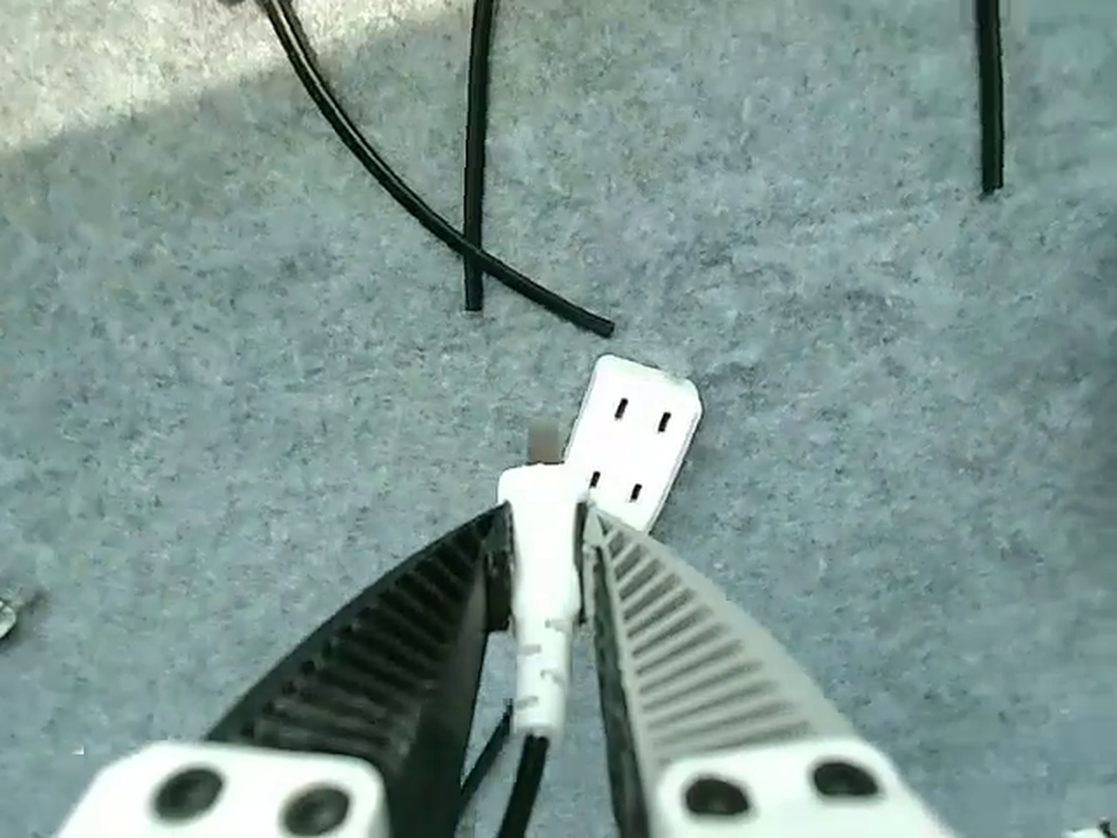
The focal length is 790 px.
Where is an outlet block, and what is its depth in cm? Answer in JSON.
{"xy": [632, 437], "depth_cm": 21.0}
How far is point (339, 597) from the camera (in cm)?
24.6
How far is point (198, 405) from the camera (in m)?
0.23
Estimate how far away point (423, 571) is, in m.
0.11
